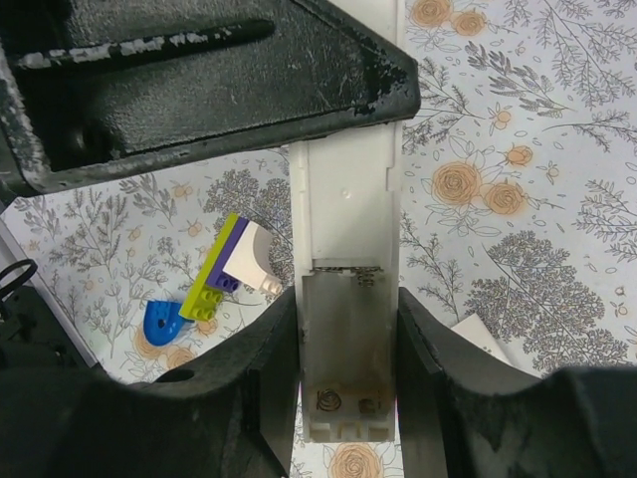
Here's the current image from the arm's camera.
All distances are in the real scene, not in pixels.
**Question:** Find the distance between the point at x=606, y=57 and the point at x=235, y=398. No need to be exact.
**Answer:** 414 millimetres.

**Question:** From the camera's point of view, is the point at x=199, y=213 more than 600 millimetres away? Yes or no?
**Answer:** No.

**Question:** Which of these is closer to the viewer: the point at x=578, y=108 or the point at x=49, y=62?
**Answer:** The point at x=49, y=62.

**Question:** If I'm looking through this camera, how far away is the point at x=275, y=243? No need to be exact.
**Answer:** 391 millimetres.

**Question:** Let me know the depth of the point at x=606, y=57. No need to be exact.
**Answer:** 341 millimetres.

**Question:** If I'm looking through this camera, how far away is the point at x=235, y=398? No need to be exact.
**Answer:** 64 millimetres.

